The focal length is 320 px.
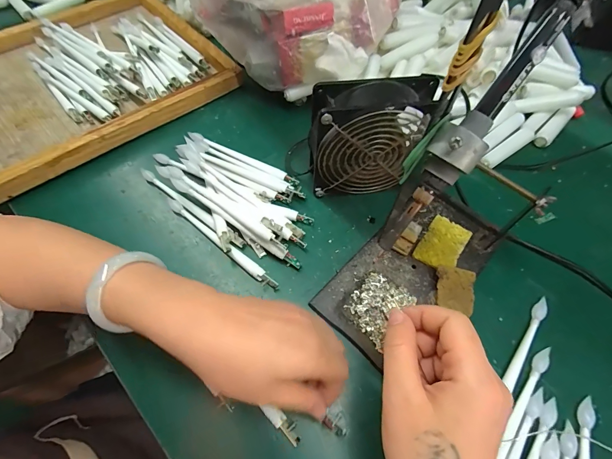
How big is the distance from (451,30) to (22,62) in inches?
22.89

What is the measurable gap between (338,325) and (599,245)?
0.296 metres

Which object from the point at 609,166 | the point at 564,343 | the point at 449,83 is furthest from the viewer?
the point at 609,166

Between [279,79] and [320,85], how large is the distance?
0.421 feet

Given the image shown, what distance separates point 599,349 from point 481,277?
11.0 cm

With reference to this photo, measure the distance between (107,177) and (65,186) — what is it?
4.5 centimetres

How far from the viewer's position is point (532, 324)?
0.289 meters

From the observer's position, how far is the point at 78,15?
0.484 m

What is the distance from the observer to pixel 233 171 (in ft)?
1.186

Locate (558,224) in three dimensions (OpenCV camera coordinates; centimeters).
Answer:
(27.6, -0.6, 34.6)

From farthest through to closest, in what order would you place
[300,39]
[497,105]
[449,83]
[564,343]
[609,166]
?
[609,166] > [300,39] > [564,343] > [497,105] > [449,83]

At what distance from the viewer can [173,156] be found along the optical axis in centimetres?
38.0

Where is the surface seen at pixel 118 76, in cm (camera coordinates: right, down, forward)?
(-24.2, -19.8, 41.1)

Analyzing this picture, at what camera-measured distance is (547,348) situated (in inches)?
10.88

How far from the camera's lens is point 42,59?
431mm

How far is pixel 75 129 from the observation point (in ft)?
1.288

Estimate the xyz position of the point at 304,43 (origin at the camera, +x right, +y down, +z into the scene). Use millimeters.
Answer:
(-2, -202, 345)

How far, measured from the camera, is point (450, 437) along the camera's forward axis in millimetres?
161

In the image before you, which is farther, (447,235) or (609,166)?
(609,166)

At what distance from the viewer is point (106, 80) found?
411mm

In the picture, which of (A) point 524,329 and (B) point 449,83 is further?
(A) point 524,329

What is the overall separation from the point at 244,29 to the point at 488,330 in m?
0.408

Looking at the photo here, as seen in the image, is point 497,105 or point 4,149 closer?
point 497,105
